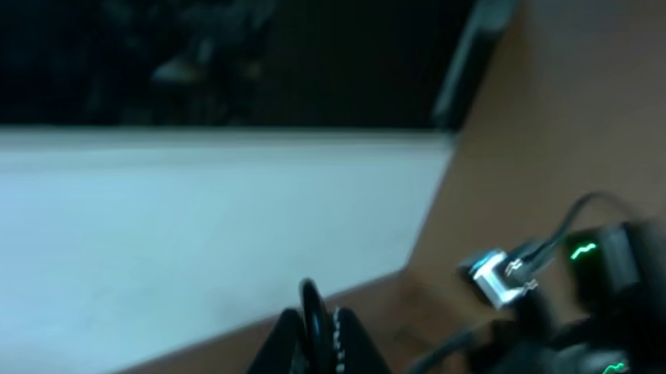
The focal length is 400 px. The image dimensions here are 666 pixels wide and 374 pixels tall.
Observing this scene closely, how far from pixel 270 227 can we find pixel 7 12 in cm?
44.6

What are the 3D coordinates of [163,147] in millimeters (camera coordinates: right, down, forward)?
(-213, -49, 493)

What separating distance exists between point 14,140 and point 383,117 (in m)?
0.643

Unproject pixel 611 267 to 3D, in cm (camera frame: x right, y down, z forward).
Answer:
(21.6, 6.3, 31.5)

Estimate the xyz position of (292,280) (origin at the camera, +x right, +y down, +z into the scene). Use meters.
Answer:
(-0.083, 0.188, 0.799)

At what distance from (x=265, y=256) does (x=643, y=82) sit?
74.1 cm

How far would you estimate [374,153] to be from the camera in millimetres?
793

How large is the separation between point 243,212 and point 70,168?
258 millimetres

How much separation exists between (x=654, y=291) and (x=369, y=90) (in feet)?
1.918

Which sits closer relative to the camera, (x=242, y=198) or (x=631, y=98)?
(x=242, y=198)

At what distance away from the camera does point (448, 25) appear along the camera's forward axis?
2.839ft

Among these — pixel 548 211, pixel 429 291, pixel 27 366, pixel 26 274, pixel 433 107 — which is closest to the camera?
pixel 26 274

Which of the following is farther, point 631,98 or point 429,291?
point 429,291

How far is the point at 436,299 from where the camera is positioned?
103.2 cm

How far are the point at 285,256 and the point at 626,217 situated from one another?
0.639 m

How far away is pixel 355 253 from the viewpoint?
35.89 inches

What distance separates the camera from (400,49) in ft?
2.623

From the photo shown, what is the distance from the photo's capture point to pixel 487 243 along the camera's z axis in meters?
0.938

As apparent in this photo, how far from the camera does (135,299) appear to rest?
0.564 m

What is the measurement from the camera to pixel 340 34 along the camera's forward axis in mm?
685

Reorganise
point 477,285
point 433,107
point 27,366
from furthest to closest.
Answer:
point 433,107 > point 27,366 > point 477,285

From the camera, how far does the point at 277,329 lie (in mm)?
79

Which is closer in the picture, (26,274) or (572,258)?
(572,258)
